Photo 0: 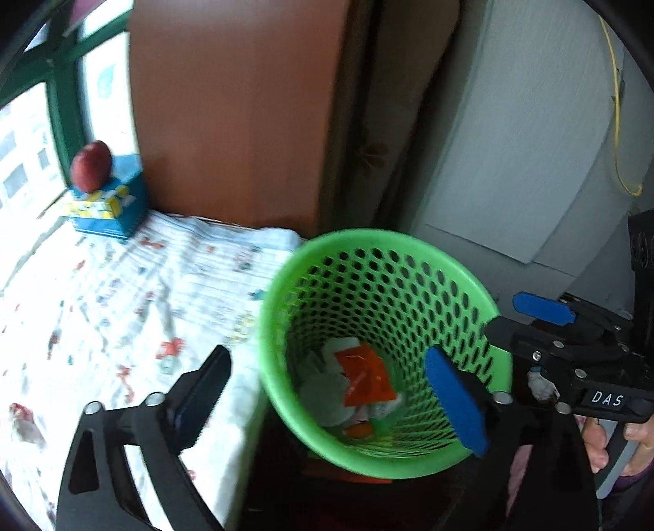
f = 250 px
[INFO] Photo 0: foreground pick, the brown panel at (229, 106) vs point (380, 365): brown panel at (229, 106)
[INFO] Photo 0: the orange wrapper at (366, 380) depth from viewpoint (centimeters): 35.6
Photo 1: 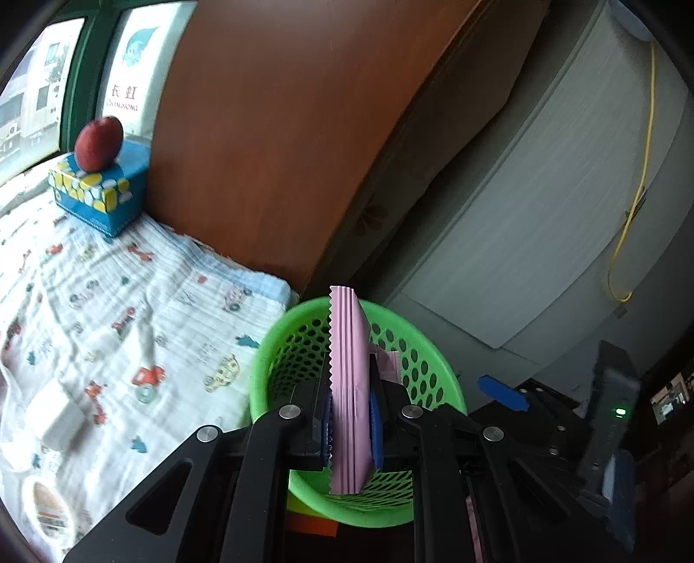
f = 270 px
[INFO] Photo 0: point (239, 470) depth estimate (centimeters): 16.3
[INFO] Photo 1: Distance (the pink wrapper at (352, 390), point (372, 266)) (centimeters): 77.9
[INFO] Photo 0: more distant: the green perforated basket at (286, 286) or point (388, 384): point (388, 384)
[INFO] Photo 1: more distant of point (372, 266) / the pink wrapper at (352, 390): point (372, 266)
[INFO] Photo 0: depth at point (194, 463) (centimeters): 15.5
